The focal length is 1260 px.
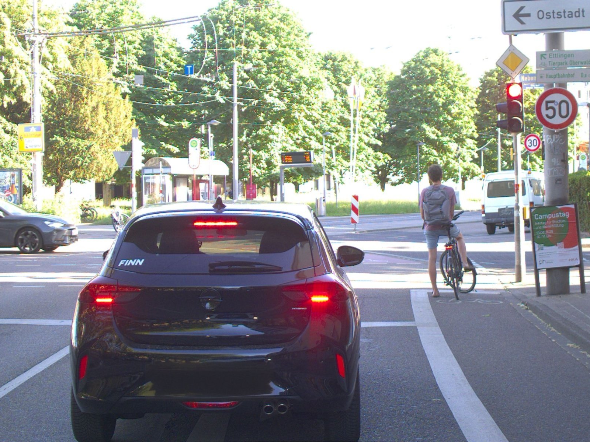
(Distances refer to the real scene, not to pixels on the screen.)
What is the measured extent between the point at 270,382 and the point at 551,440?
2.08m

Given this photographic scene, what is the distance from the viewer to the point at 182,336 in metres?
7.02

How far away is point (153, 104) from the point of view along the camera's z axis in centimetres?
7591

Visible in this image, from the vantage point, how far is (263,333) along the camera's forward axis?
6.93 metres

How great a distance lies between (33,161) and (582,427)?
55.0m

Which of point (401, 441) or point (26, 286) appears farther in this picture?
point (26, 286)

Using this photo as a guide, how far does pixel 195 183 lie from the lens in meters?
63.1

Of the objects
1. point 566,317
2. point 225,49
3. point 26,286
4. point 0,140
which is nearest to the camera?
point 566,317

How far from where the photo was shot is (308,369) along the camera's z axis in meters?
6.99

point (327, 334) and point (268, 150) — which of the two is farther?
point (268, 150)

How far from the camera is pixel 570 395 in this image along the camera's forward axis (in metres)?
9.43

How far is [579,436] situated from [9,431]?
359cm

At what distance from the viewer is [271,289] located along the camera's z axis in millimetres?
6977

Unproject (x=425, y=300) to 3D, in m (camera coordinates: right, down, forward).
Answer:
(1.79, 1.09, 17.38)

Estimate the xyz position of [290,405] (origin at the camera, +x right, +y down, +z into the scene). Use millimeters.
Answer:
(-24, 1014, 6992)

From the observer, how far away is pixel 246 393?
6882mm

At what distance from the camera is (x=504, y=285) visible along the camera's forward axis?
20.4m

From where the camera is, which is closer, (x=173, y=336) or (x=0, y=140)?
(x=173, y=336)

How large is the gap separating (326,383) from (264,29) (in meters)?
68.8

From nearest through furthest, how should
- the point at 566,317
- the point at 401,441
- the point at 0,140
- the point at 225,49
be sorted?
the point at 401,441 < the point at 566,317 < the point at 0,140 < the point at 225,49

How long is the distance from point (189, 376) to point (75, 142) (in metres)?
56.6

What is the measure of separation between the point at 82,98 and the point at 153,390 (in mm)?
59472

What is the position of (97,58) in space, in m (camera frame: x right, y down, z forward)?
(-9.97, -8.17, 63.78)
